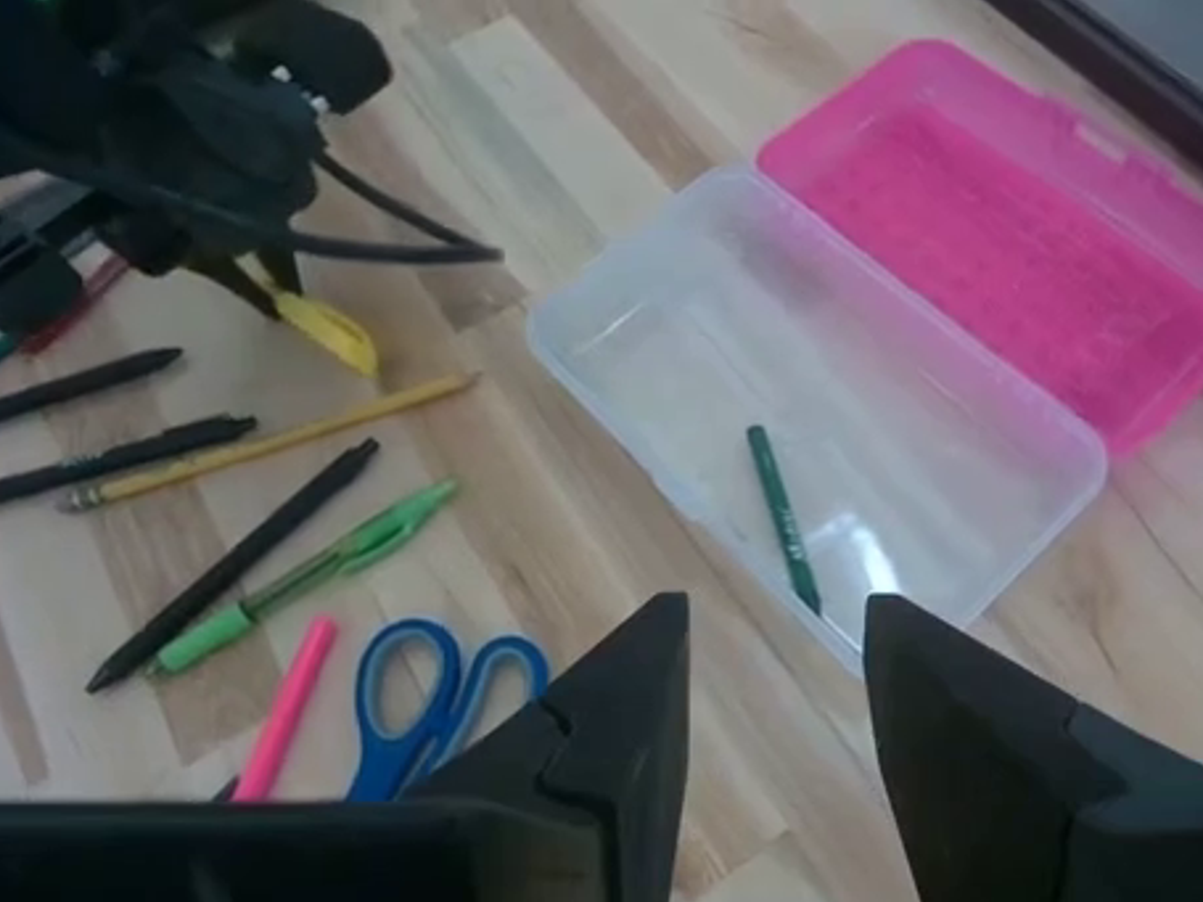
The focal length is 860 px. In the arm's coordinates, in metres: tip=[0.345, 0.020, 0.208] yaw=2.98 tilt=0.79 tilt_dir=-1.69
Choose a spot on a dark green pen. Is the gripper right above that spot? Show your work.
Dark green pen: pixel (776, 490)
Spot straight below the gripper: (748, 789)
Gap right in the picture ~ 0.013 m
Gap up in the picture ~ 0.118 m
Picture right, in the arm's axes = (cos(yaw), sin(yaw)) = (cos(2.98), sin(2.98)) = (-0.987, 0.161)
Picture up, in the arm's axes = (-sin(yaw), cos(yaw)) = (-0.161, -0.987)
Move = gap right * picture right + gap up * picture up = 0.013 * (-0.987, 0.161) + 0.118 * (-0.161, -0.987) = (-0.032, -0.114) m
Goal = tip + move = (0.345, 0.020) + (-0.032, -0.114) = (0.313, -0.094) m
Distance to move = sqrt((-0.032)**2 + (-0.114)**2) = 0.118 m
Lined up (within 0.02 m)? 0.118 >= 0.02, so no
